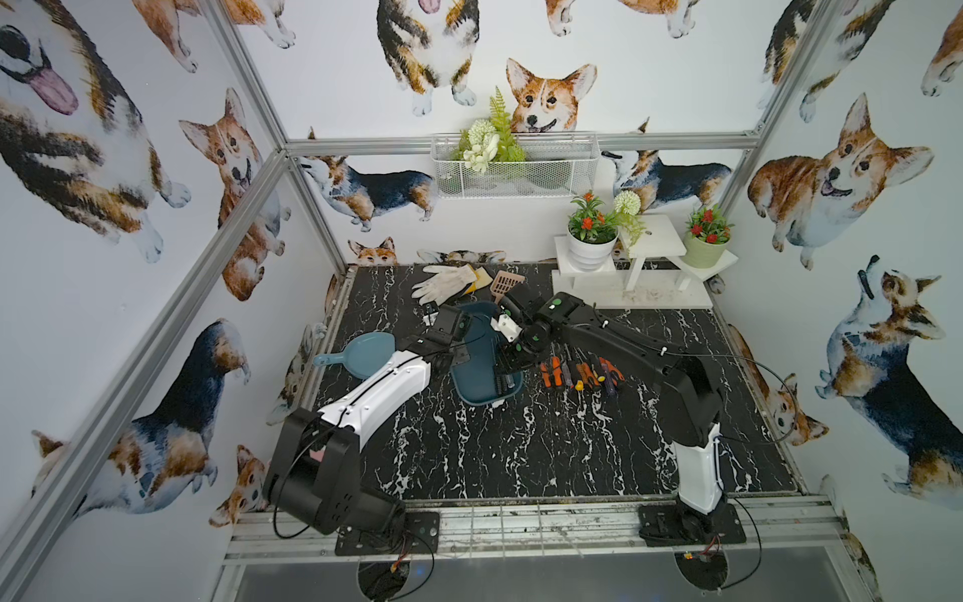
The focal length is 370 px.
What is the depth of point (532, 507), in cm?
78.6
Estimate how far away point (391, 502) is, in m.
0.641
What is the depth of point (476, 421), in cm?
90.3
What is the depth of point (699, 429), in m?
0.517
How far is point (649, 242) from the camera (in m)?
0.987
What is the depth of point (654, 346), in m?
0.541
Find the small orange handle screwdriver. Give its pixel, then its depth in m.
(588, 370), 0.967 m
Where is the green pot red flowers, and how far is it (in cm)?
(705, 240), 93.8 cm
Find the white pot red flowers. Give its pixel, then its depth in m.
(592, 233), 0.889 m
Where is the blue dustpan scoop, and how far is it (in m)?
(358, 355), 1.029 m
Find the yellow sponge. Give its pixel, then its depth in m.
(483, 277), 1.191 m
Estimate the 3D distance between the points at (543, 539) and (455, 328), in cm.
45.9
